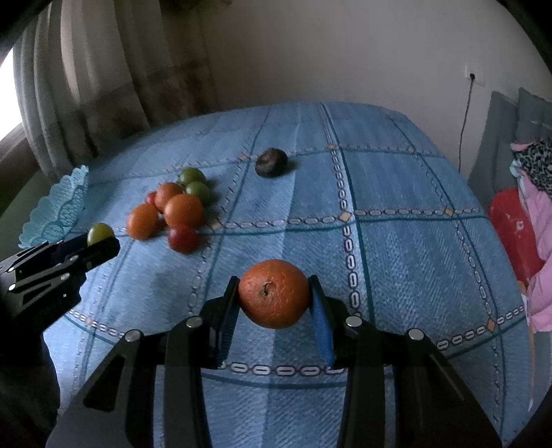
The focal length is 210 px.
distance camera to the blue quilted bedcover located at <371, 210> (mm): 188
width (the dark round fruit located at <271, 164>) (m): 0.037
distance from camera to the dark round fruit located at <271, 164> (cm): 24.0
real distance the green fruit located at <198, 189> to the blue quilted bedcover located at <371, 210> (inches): 7.2
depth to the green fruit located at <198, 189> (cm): 22.3
